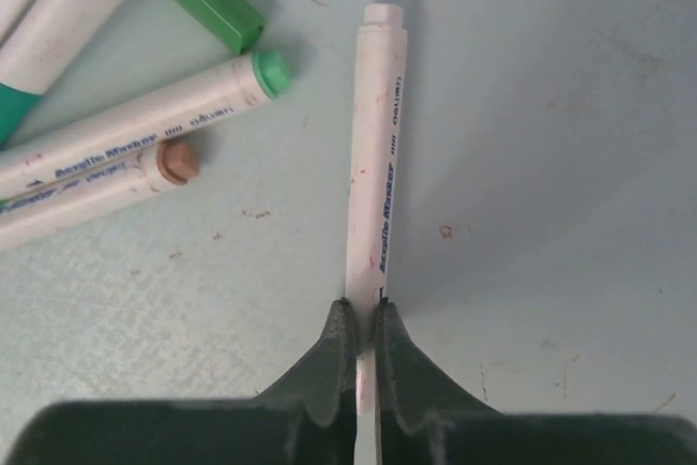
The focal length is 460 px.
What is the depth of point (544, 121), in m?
0.132
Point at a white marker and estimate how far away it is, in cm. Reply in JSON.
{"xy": [382, 34], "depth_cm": 11.7}
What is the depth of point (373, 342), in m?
0.105
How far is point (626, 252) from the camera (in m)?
0.146
